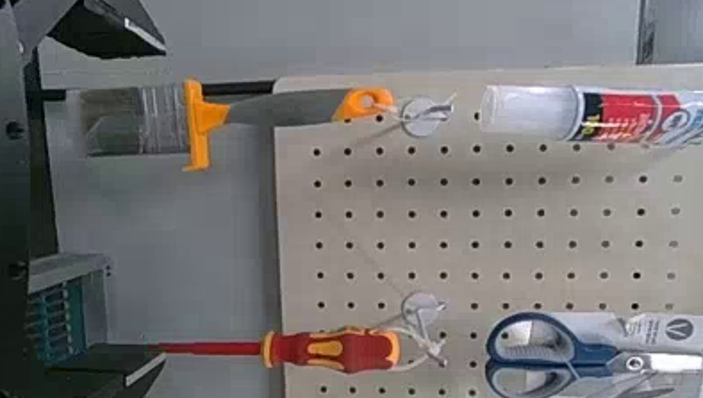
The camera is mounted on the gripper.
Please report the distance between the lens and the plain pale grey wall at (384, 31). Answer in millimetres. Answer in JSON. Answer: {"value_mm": 374}
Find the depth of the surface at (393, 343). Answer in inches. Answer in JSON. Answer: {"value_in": 10.8}
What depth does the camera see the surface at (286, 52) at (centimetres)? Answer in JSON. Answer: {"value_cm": 38.3}
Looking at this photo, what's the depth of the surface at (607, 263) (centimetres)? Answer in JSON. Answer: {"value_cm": 34.7}
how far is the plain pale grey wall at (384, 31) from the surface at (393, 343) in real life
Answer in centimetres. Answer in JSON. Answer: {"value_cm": 28.3}
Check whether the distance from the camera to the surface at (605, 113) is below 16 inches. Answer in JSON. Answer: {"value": true}
